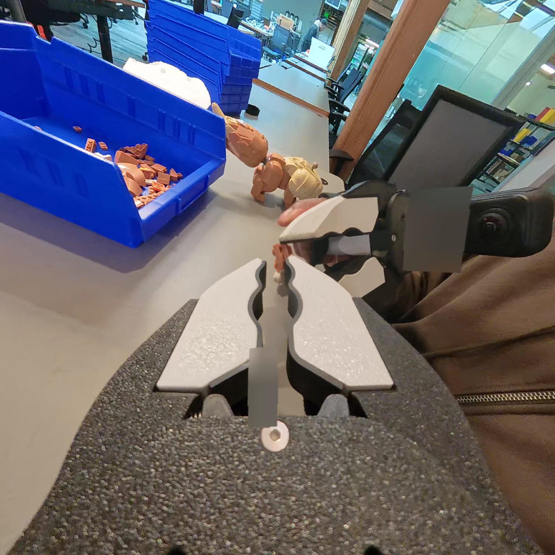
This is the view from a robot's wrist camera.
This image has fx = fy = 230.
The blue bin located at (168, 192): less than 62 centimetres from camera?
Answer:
yes
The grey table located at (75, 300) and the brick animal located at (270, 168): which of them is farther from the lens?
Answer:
I'd go with the brick animal.
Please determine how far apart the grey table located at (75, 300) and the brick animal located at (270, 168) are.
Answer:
Best guess: 30.8 centimetres.
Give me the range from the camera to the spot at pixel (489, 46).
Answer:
About 279.6 centimetres from the camera.
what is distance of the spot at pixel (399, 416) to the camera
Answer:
5.7 centimetres, roughly.
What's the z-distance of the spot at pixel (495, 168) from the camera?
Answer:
373.9 centimetres, roughly.
